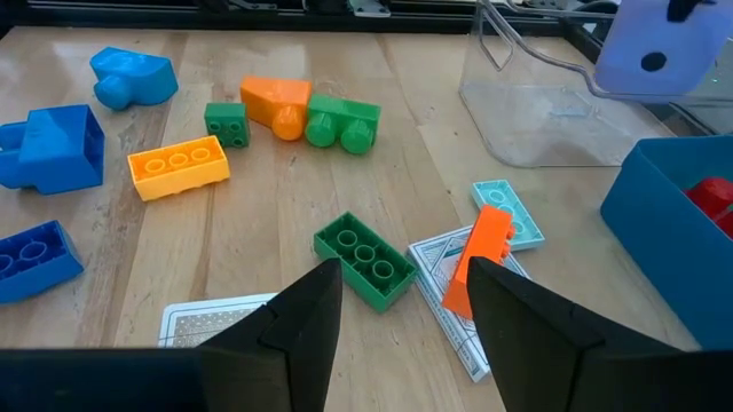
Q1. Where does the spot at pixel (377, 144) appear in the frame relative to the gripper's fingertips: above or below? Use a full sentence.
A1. In the frame, the spot at pixel (377, 144) is above the gripper's fingertips.

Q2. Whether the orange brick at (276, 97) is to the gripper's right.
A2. no

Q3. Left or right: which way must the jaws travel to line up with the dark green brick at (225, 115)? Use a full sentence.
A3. To bring the tool in line with the dark green brick at (225, 115), nudge it left.

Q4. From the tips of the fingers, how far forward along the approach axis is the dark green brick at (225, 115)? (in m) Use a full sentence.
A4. The along-axis distance from the fingertips to the dark green brick at (225, 115) works out to 0.21 meters.

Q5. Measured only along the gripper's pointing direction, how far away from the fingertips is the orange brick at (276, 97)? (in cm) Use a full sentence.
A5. The forward distance from the fingertips along the approach axis to the orange brick at (276, 97) is 24 centimeters.

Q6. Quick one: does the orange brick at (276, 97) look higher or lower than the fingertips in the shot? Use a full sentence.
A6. In the shot, the orange brick at (276, 97) appears higher than the fingertips.

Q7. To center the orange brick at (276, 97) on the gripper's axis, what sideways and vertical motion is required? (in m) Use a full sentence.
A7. The sideways and vertical offset from the gripper's axis to the orange brick at (276, 97) is 0.09 meters left and 0.03 meters up.

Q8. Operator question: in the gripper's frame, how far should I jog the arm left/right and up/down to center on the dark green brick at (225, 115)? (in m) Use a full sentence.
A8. Aligning the claw with the dark green brick at (225, 115) in gripper coordinates takes 0.13 meters left and 0.02 meters up.

